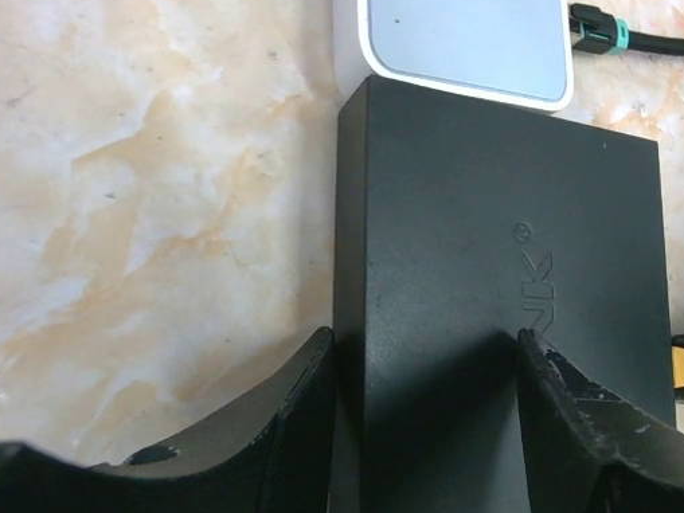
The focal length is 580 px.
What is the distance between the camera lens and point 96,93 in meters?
0.15

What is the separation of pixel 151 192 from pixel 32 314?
3.7cm

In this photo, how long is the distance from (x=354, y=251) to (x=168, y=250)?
1.77 inches

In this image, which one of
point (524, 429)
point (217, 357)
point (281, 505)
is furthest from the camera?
point (217, 357)

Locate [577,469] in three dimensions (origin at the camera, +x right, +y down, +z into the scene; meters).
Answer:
(0.034, 0.031, 0.080)

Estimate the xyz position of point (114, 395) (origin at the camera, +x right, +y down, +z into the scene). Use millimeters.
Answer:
(-51, 32, 140)

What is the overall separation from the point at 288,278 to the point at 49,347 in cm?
5.5

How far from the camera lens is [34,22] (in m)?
0.15

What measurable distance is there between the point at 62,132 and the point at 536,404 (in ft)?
0.40

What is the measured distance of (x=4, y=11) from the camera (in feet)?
0.48

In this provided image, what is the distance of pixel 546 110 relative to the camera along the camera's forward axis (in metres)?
0.17

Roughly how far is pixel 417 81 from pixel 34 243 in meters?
0.10

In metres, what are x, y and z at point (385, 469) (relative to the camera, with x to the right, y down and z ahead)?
(0.010, 0.047, 0.128)

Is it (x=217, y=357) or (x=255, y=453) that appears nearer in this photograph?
(x=255, y=453)

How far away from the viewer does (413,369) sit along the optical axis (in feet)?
0.44

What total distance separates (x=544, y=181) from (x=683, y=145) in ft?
0.33

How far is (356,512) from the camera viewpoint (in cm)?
12.6

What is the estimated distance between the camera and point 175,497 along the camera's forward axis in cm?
5.2

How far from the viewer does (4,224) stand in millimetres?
140

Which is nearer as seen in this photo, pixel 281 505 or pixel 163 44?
pixel 281 505

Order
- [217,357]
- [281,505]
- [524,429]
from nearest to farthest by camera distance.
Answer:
[281,505]
[524,429]
[217,357]

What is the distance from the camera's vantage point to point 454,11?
159 millimetres

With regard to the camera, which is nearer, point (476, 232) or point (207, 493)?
point (207, 493)
